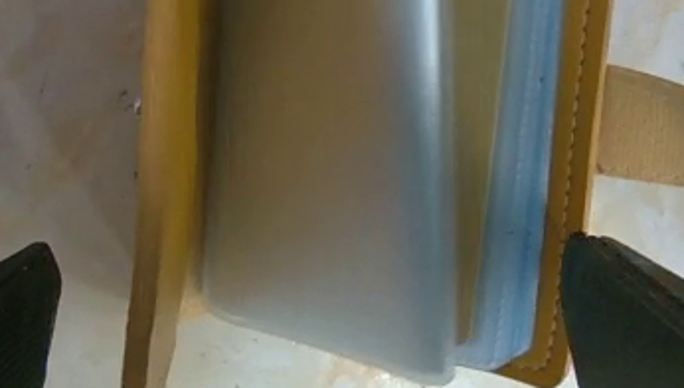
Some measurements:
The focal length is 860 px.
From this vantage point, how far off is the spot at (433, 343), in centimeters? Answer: Its depth is about 14.3 centimeters.
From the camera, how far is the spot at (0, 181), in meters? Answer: About 0.160 meters.
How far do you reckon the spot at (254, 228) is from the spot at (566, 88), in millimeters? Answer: About 60 millimeters.
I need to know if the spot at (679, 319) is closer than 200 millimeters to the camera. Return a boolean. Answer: True
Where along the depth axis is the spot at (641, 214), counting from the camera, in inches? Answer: It's 10.8 inches away.
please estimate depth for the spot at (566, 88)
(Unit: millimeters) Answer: Close to 143 millimeters.
